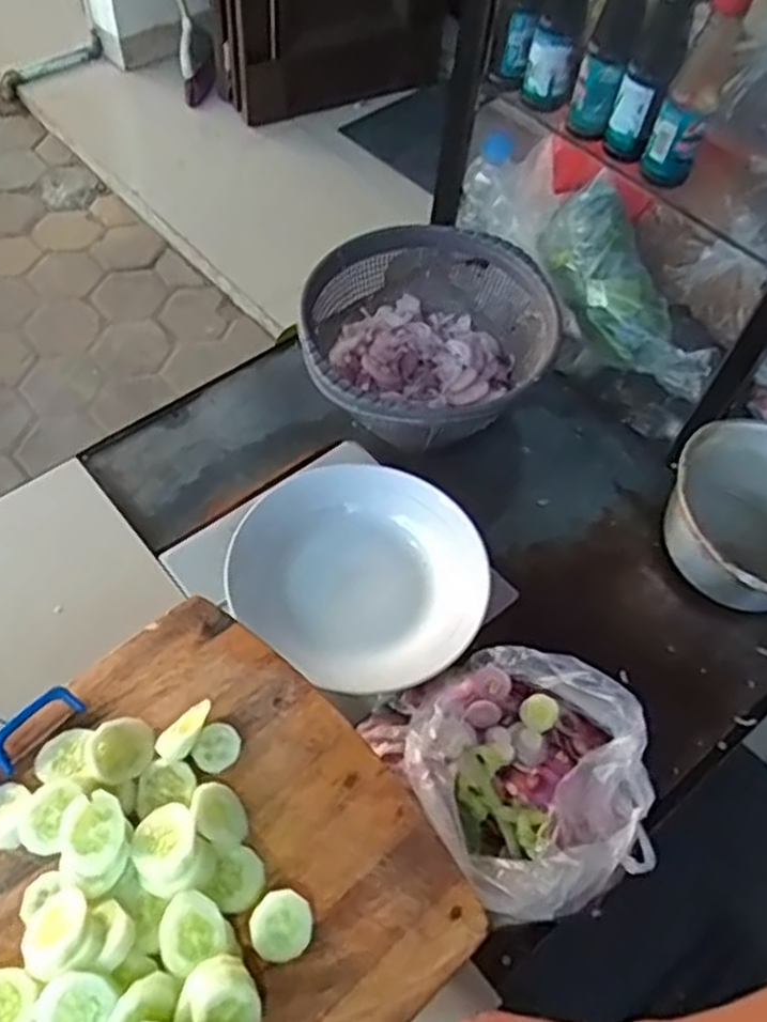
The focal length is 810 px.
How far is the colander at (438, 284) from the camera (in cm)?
83.0
